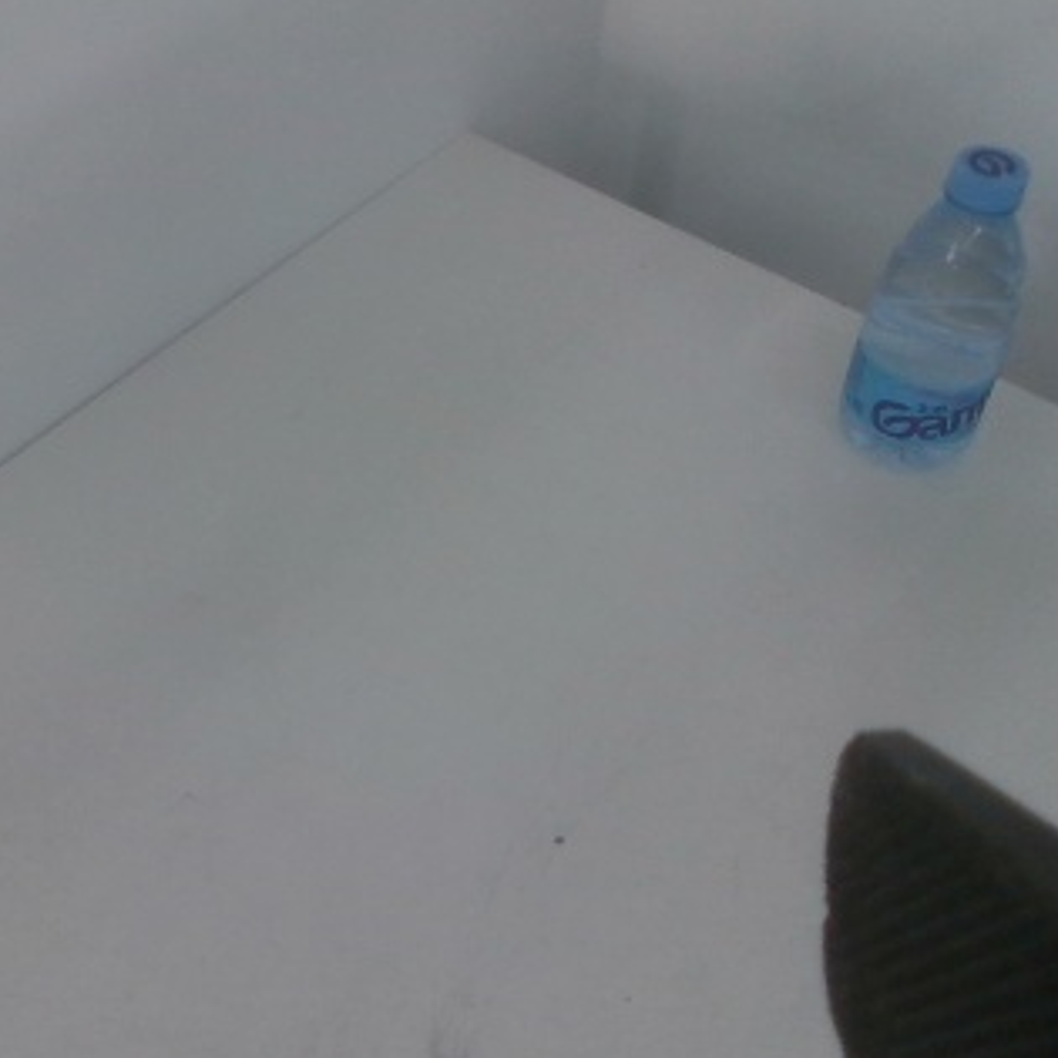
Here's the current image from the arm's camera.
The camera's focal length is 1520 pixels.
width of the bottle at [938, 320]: 59 millimetres.
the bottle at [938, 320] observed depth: 669 millimetres.
